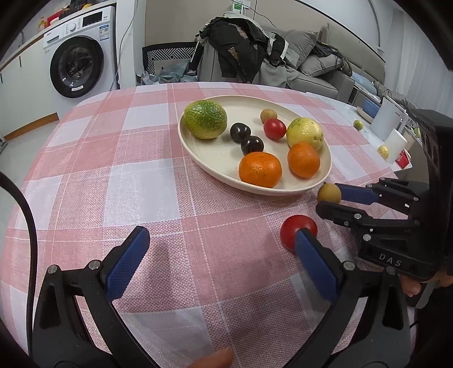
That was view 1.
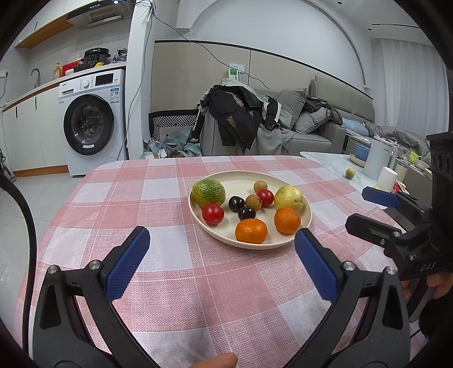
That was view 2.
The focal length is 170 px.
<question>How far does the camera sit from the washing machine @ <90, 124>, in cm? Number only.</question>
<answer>110.4</answer>
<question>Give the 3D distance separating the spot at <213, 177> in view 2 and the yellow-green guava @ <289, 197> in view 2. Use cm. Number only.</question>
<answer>14.2</answer>
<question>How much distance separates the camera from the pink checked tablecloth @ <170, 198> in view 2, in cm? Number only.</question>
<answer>29.2</answer>
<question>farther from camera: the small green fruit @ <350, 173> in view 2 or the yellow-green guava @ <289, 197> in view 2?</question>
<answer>small green fruit</answer>
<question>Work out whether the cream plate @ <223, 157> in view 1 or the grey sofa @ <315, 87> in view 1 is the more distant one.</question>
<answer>grey sofa</answer>
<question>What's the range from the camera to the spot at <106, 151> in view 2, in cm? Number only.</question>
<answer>108.8</answer>
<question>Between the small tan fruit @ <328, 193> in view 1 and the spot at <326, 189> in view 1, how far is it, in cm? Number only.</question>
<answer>0.5</answer>
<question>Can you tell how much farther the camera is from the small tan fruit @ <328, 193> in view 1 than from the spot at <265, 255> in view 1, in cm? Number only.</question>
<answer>2.0</answer>
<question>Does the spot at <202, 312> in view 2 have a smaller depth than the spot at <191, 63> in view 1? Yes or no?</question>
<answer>Yes</answer>
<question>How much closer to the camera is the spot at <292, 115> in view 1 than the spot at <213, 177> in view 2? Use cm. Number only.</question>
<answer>7.4</answer>
